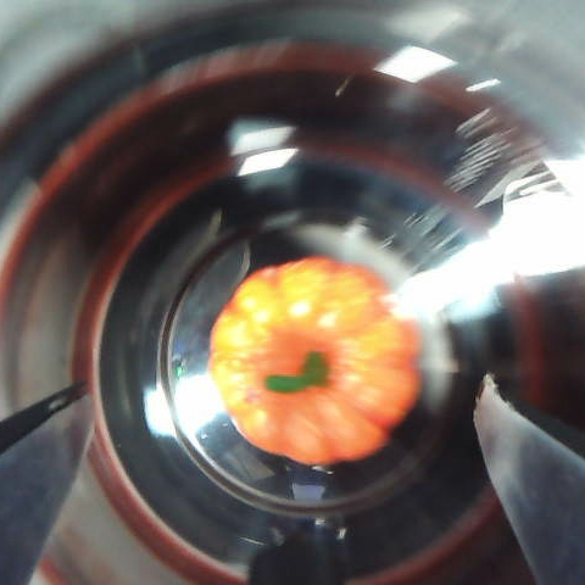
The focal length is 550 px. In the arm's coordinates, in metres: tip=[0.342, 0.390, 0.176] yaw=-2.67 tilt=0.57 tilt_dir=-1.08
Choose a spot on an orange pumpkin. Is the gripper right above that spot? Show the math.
Orange pumpkin: at (313, 361)
Where the gripper would land: (285, 398)
Gap right in the picture ≈ 0.009 m
Gap up in the picture ≈ 0.012 m
Picture right, in the arm's axes = (cos(yaw), sin(yaw)) = (cos(-2.67), sin(-2.67)) = (-0.891, -0.454)
Picture up, in the arm's axes = (-sin(yaw), cos(yaw)) = (0.454, -0.891)
Move = gap right × picture right + gap up × picture up = 0.009 × (-0.891, -0.454) + 0.012 × (0.454, -0.891) = (-0.003, -0.015) m
Target = tip + move = (0.342, 0.390) + (-0.003, -0.015) = (0.339, 0.375) m
Distance to move = √((-0.003)² + (-0.015)²) = 0.015 m
Lined up (within 0.02 m)? 0.015 < 0.02, so yes
